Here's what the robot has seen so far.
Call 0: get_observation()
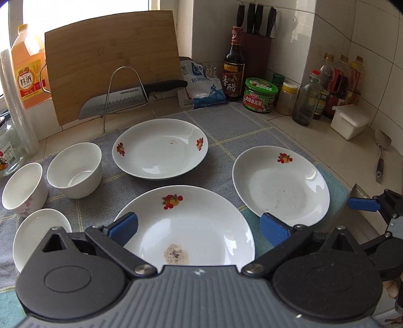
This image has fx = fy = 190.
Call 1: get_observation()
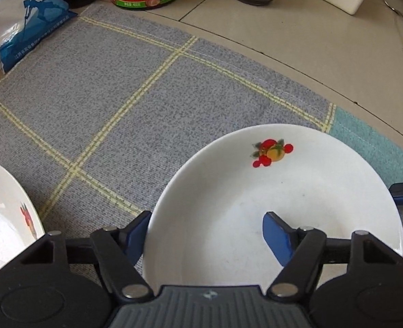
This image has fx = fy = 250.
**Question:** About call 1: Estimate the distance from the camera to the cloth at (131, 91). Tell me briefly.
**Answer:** About 20.8 cm from the camera.

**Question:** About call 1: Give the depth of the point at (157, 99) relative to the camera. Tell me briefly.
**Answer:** I'd say 20.6 cm.

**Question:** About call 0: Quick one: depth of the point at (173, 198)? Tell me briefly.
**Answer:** It's about 26.8 cm away.

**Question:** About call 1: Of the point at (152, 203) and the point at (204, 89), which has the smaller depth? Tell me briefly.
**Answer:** The point at (152, 203).

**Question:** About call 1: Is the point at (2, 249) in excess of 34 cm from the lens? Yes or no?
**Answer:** No

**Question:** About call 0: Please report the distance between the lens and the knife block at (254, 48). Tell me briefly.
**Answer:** Roughly 48.5 cm.

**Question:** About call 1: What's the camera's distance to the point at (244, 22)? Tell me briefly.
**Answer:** Depth: 26.5 cm.

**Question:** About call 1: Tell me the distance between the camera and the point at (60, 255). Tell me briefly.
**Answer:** The point at (60, 255) sits about 7.5 cm away.

